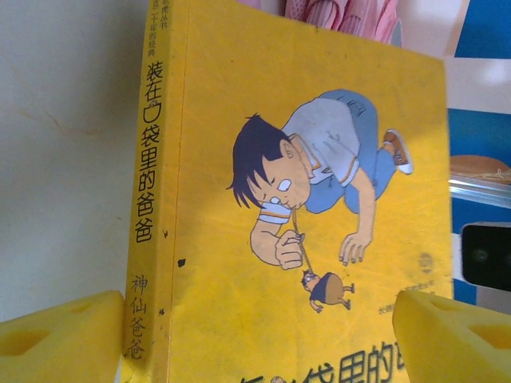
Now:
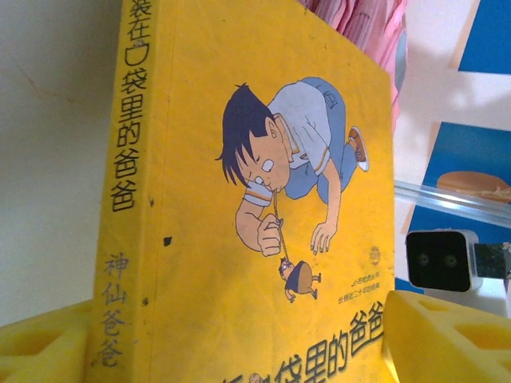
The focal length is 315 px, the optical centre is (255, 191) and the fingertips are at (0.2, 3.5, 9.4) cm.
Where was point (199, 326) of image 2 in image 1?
[214, 331]
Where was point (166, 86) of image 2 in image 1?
[177, 135]
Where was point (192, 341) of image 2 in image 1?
[207, 343]
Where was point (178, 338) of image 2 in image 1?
[194, 341]
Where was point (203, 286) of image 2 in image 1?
[217, 298]
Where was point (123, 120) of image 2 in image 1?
[142, 168]
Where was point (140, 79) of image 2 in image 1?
[154, 134]
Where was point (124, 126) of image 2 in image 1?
[144, 174]
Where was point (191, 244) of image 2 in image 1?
[204, 263]
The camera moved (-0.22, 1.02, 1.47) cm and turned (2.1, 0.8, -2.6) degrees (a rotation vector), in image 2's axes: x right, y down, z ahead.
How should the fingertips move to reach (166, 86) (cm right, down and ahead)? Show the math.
Match in image 1: (177, 135)
Lens distortion: small
Corrected for the turn = (177, 135) rotated by (-2.1, -0.8, 2.6) degrees = (175, 143)
Parallax in y = 143 - 86 = 57 px
Pixels from centre = 143 - 191 = -48 px
Depth = (focal length * move down - pixels from centre * move ahead) / parallax = (315 * 1.02 - (-48) * 1.47) / 57 = (321.3 - (-70.56)) / 57 = 391.86 / 57 = 6.9 cm
Right of the camera = (x - centre x) * depth / focal length = (166 - 255) * 6.9 / 315 = -1.9 cm
Down from the camera = (y - centre y) * depth / focal length = (86 - 191) * 6.9 / 315 = -2.3 cm
From the fingertips = (right, down, depth) - fingertips = (-1.9, -2.3, 6.9) - (0.2, 3.5, 9.4) = (-2.1, -5.8, -2.5) cm
Would the fingertips close on that exact spot? no
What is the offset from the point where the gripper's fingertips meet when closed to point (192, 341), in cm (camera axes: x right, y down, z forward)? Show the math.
Match in image 1: (207, 343)
Lens distortion: small, but the point shifts too little to triangulate reliably
Estimated depth: about 7.7 cm
Right of the camera = (x - centre x) * depth / focal length = (192 - 255) * 7.7 / 315 = -1.5 cm
Down from the camera = (y - centre y) * depth / focal length = (341 - 191) * 7.7 / 315 = 3.7 cm
From the fingertips = (right, down, depth) - fingertips = (-1.5, 3.7, 7.7) - (0.2, 3.5, 9.4) = (-1.7, 0.2, -1.7) cm
Would the fingertips close on that exact spot? yes
